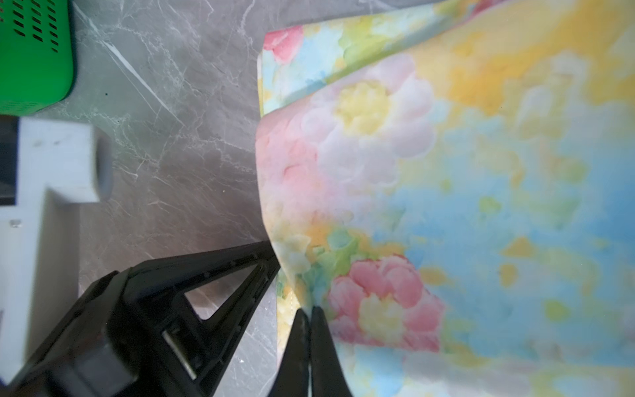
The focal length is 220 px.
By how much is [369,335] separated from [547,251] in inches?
2.92

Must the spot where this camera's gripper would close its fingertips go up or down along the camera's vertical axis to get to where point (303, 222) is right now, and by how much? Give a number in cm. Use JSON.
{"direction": "up", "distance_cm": 3.7}

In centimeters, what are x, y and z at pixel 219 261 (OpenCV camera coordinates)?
(-4.9, 3.5, 12.1)

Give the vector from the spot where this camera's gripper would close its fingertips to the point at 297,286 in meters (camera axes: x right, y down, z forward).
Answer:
(-0.005, -0.009, 0.011)

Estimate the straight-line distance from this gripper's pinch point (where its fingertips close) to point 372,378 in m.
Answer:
0.040

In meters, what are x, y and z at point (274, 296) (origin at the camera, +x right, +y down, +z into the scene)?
(-0.025, 0.070, 0.159)

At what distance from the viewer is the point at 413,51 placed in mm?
93

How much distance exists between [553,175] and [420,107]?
0.170 feet

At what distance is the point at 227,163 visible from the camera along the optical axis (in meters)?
0.171

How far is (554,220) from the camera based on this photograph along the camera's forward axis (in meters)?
0.081

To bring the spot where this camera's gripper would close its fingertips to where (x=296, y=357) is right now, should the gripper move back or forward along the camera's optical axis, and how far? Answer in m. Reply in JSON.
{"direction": "back", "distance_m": 0.027}

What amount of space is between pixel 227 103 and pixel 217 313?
138 millimetres

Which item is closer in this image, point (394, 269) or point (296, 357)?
point (296, 357)

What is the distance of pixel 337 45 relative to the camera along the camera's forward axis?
0.116 m

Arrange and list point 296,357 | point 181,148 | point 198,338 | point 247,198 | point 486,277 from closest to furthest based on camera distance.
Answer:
point 296,357 → point 486,277 → point 198,338 → point 247,198 → point 181,148

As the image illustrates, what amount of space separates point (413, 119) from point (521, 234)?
57 millimetres

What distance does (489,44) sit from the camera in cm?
8.4

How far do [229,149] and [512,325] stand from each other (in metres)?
0.181

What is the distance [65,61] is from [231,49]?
0.191 meters

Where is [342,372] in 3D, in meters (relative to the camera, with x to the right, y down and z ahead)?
(0.009, 0.047, 0.062)

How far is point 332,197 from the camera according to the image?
10.5 centimetres

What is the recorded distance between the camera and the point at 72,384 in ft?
0.223

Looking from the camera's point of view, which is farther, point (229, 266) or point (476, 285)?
point (229, 266)

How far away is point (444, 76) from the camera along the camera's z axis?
8.8 centimetres

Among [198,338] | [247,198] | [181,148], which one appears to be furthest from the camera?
[181,148]

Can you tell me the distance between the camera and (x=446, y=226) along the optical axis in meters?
0.092
